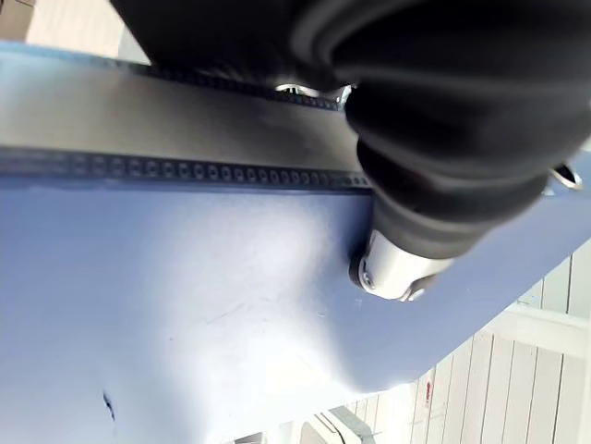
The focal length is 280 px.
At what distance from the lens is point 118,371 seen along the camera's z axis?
0.090 meters

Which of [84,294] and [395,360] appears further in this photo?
[395,360]

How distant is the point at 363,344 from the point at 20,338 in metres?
0.130

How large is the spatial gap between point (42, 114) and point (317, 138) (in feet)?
0.200

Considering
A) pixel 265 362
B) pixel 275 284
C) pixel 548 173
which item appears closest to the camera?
pixel 548 173

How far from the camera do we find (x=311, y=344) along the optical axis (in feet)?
0.404

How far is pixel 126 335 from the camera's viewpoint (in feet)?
0.265

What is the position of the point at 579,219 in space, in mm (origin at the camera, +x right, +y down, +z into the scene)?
(140, -5, 141)

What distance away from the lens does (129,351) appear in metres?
0.085

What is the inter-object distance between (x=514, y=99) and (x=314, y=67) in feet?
0.135

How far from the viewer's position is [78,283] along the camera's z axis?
0.212 ft

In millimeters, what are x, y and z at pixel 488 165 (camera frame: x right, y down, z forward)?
(31, -11, 47)

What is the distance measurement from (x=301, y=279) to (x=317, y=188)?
3.4 cm

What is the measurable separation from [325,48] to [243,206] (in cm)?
3.7

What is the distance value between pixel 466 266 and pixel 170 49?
137 mm

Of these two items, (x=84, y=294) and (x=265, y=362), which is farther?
(x=265, y=362)

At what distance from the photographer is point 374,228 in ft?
0.262

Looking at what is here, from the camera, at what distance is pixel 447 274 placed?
123mm

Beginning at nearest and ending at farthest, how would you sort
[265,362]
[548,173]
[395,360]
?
[548,173]
[265,362]
[395,360]

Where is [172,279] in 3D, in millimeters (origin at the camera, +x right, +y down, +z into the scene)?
(-34, 13, 73)

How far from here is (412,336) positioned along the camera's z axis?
0.162 metres

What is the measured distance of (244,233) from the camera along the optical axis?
71mm

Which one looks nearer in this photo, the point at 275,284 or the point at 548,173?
the point at 548,173
